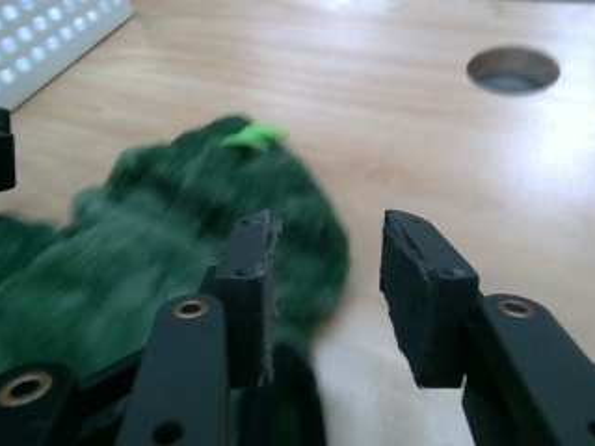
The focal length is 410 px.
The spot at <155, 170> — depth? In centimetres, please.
around 18.4 centimeters
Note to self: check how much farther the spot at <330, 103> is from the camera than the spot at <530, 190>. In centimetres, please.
around 6.4 centimeters
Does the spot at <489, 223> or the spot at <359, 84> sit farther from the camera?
the spot at <359, 84>
